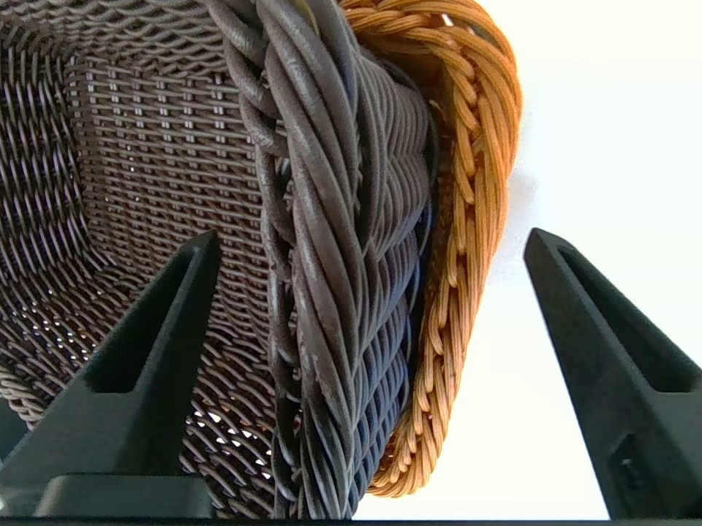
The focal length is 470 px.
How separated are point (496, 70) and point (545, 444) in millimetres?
209

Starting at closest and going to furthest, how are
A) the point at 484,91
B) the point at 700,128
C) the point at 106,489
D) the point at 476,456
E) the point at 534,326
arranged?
the point at 106,489, the point at 484,91, the point at 700,128, the point at 534,326, the point at 476,456

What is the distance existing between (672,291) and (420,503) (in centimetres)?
21.7

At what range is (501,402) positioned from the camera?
0.272 metres

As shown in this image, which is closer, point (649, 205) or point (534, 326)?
point (649, 205)

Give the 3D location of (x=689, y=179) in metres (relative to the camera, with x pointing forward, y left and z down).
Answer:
(0.195, -0.135, -0.034)

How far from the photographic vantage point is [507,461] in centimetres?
28.4

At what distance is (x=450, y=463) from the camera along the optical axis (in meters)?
0.306

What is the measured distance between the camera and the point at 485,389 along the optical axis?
0.275 metres

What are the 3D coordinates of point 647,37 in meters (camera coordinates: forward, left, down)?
(0.186, -0.113, -0.086)

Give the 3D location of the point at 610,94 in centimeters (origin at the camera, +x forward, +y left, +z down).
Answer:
(19.8, -10.6, -6.9)

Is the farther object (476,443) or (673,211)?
(476,443)

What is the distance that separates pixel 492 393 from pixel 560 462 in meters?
0.051

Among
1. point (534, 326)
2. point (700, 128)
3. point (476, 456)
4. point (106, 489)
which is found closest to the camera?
point (106, 489)

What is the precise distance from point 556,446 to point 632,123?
0.172 meters

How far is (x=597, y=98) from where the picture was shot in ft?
0.656

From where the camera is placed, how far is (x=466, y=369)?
0.904 ft

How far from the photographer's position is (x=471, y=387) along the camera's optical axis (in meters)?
0.279

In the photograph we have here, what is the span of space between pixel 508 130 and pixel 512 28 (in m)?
0.074

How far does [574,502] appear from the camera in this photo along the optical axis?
272 mm

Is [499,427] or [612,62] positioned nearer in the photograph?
[612,62]

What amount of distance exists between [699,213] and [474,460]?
0.185m

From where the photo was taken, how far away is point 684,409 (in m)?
0.078
